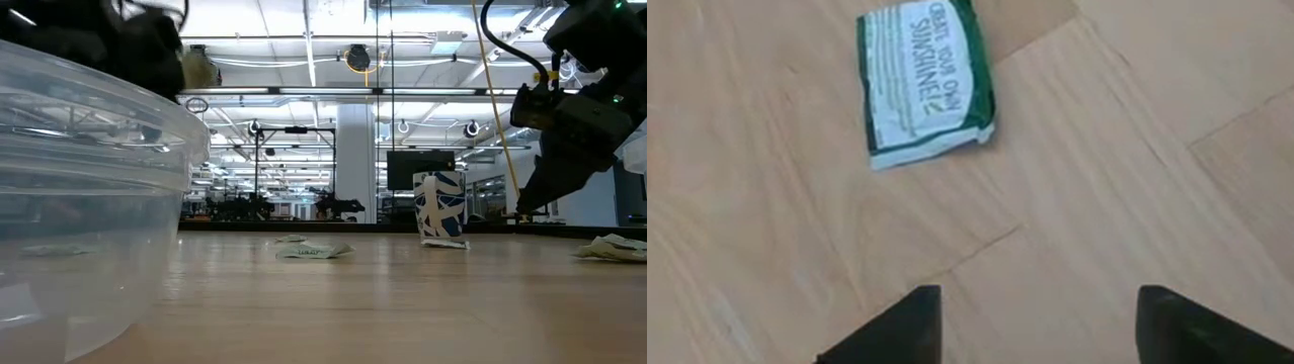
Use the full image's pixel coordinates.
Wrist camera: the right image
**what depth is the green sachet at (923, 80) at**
173 millimetres

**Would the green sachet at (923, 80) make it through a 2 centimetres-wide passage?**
No

